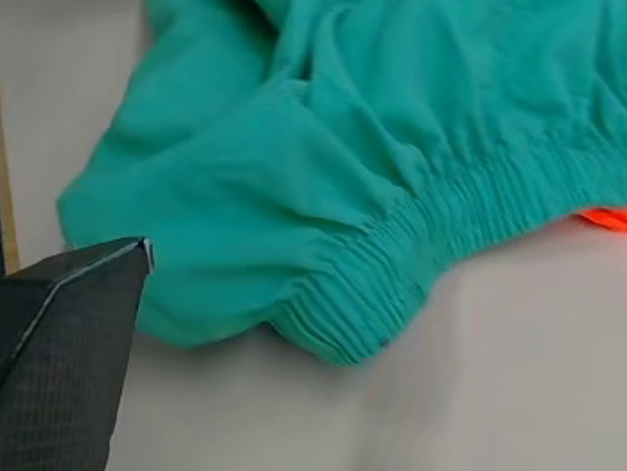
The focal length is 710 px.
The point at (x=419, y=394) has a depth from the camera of 18.8 centimeters.
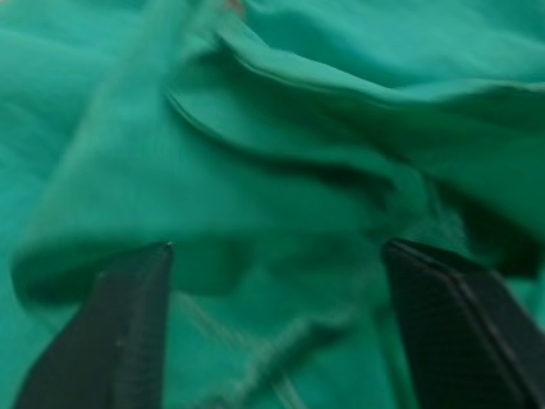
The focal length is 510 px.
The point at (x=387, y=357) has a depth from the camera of 10.3 centimeters.
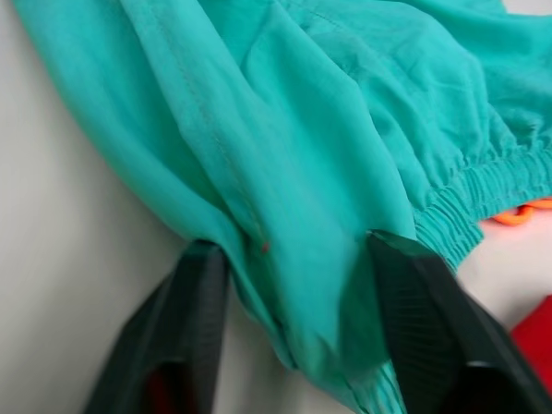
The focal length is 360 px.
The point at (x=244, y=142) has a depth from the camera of 9.0 centimeters.
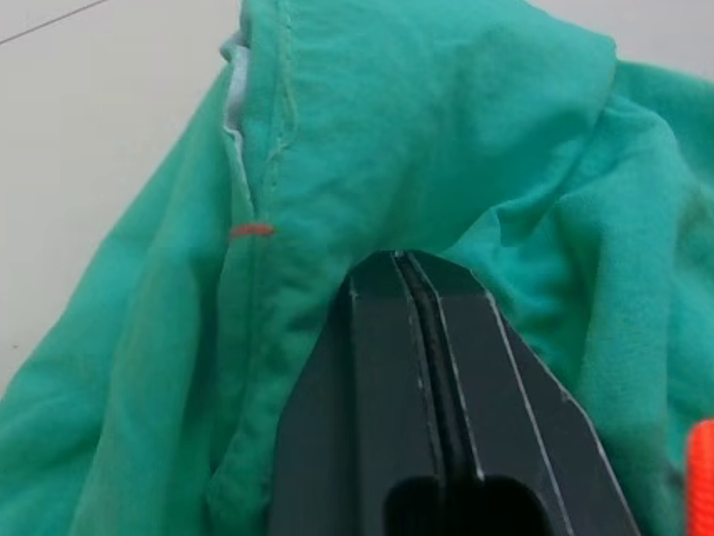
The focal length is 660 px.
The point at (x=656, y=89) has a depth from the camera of 12.4 centimeters.
